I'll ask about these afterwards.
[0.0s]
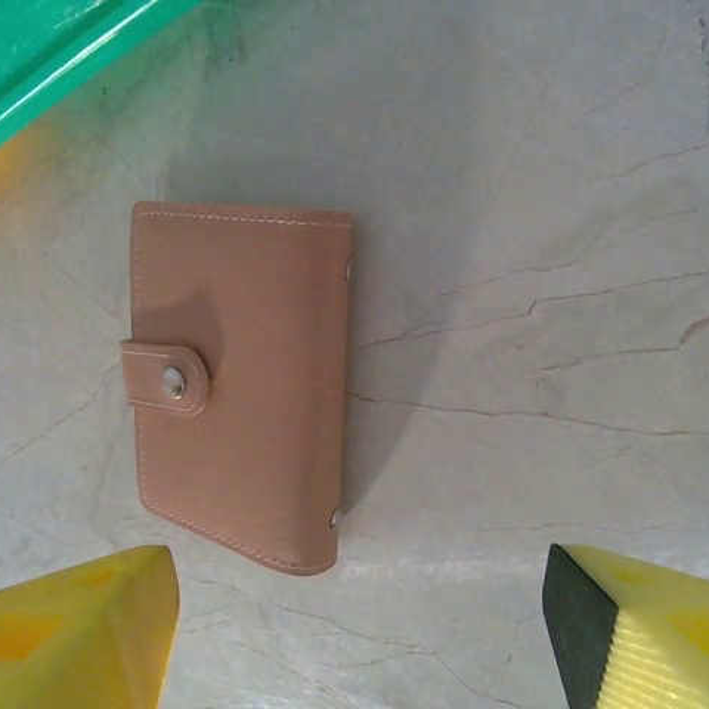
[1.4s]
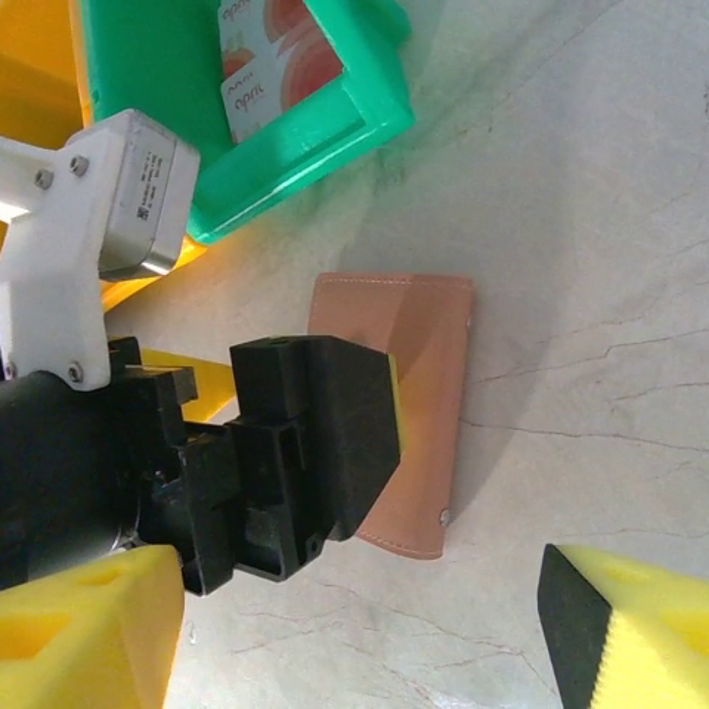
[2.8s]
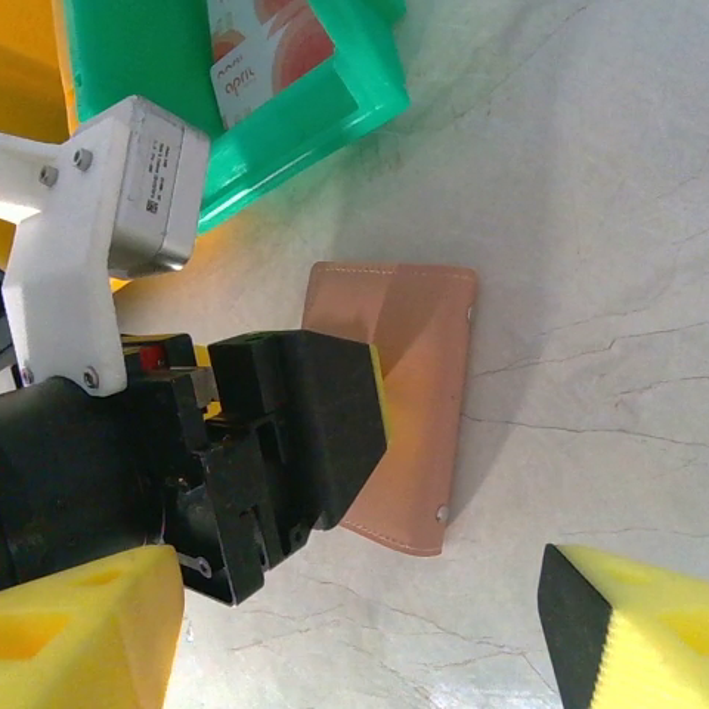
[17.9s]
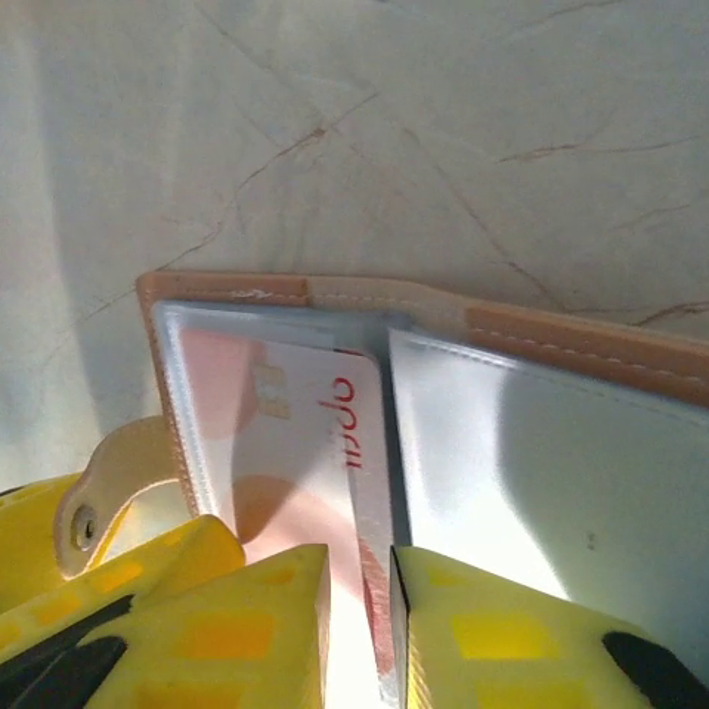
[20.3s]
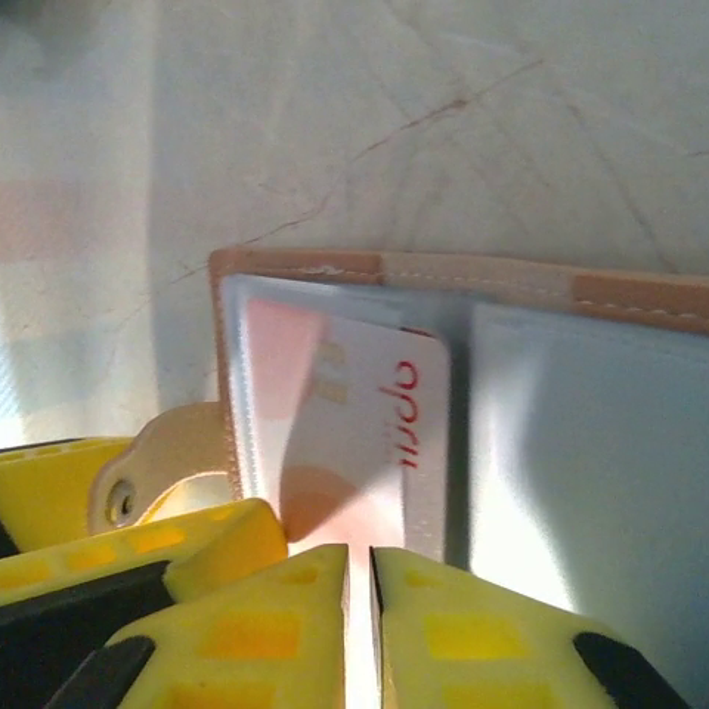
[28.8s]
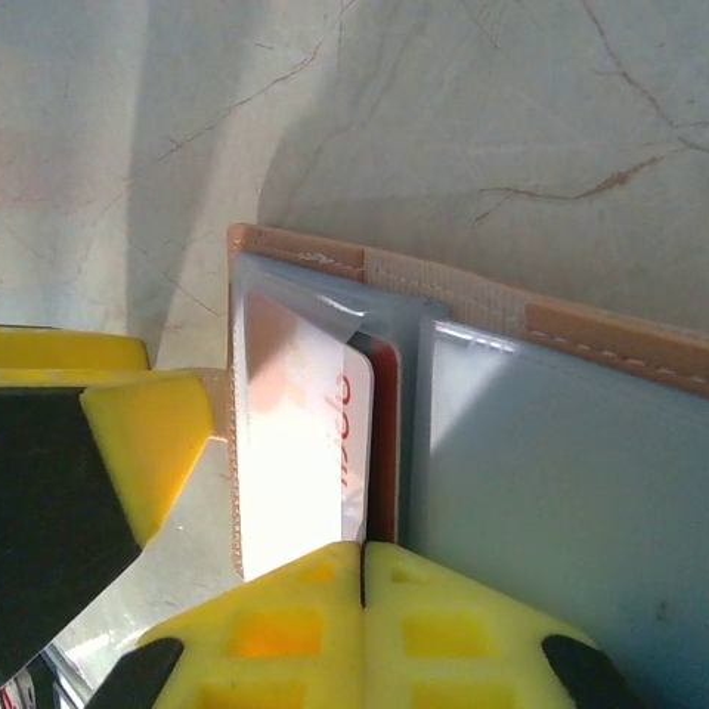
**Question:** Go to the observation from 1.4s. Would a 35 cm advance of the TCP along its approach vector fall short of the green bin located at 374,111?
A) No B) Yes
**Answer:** A

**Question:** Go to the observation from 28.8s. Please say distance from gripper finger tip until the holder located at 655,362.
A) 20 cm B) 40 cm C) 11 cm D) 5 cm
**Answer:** D

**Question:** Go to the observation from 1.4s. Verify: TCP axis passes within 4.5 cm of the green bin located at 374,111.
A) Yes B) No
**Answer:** B

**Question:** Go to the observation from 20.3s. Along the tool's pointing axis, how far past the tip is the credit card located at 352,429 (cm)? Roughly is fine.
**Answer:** 2 cm

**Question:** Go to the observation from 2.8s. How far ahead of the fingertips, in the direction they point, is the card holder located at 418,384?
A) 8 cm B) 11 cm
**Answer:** B

